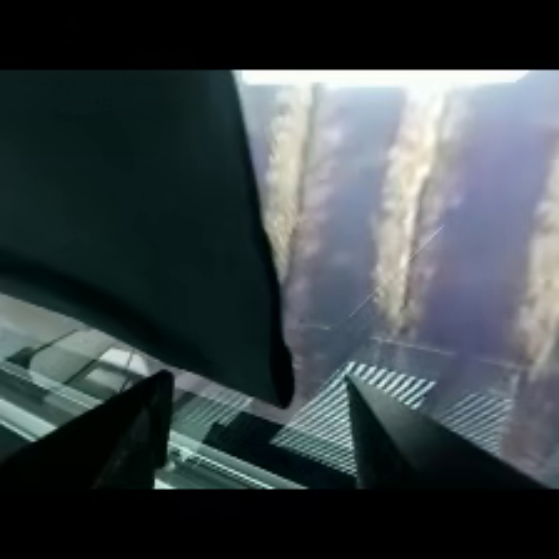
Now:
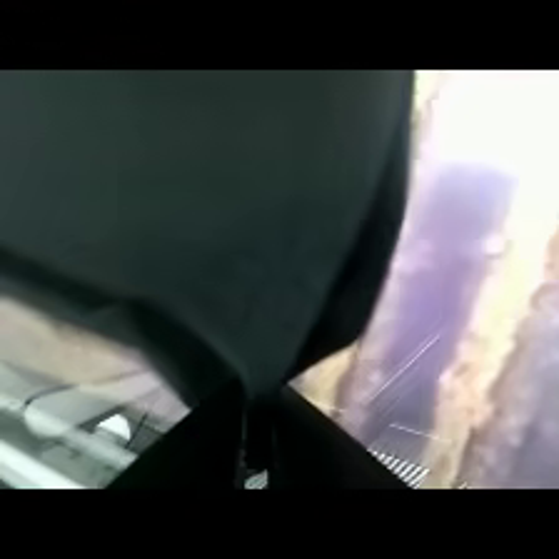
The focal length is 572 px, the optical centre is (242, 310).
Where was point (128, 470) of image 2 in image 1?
on the gripper
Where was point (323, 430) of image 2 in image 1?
on the gripper
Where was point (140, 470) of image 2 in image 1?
on the gripper
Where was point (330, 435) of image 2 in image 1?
on the gripper
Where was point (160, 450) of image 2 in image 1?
on the gripper
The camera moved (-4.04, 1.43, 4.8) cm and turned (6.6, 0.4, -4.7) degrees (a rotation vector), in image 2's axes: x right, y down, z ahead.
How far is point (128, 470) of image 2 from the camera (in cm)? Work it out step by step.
Match in image 1: it moves with the camera, so can't triangulate
Estimated depth ≈ 10.4 cm
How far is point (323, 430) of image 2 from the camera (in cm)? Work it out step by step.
Match in image 1: it moves with the camera, so can't triangulate
Estimated depth ≈ 12.3 cm
